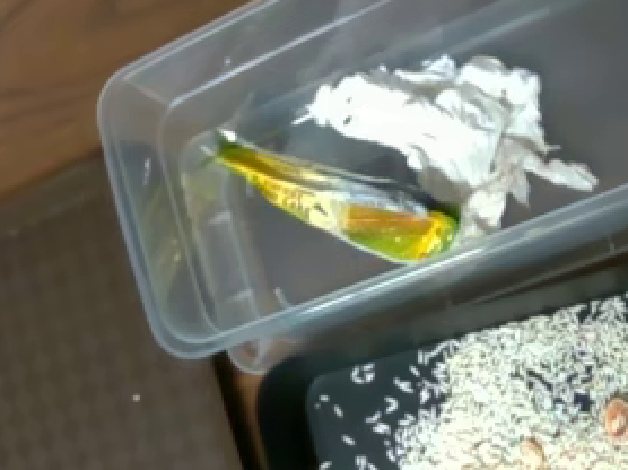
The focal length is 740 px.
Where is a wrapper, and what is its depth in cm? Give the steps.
Pixel: (337, 199)
Opposite edges: (321, 229), (339, 170)
Apparent size = sqrt((339 - 321)**2 + (229 - 170)**2) = 62 px
Actual size ~ 3.2 cm
Depth = focal length * actual size / apparent size = 740 * 3.2 / 62 = 38.2 cm
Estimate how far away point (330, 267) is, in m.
0.389
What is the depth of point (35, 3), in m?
0.454
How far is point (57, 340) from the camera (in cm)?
43.1
